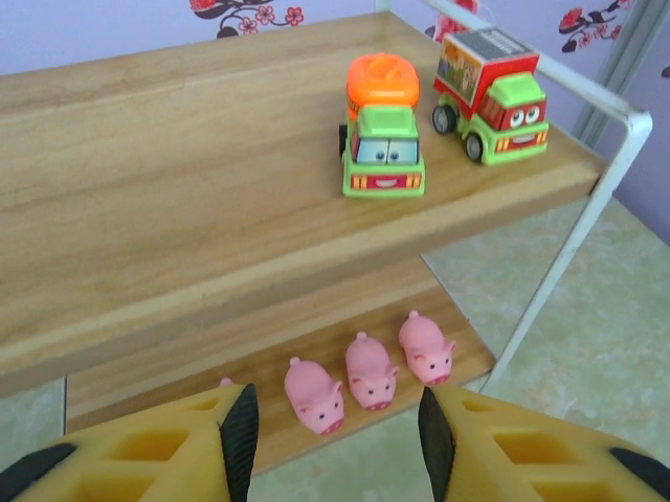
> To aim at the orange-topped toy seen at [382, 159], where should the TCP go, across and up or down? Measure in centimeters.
1.4 cm to the right / 3.1 cm up.
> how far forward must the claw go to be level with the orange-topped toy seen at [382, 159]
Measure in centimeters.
7.1 cm.
